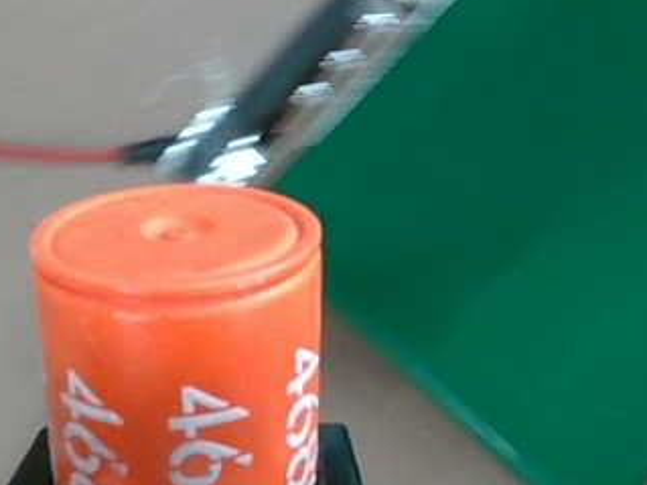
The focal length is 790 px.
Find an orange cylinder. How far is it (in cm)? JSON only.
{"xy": [177, 293], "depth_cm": 10.5}
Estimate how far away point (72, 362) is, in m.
0.112
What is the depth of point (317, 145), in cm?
23.0
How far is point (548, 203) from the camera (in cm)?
23.4
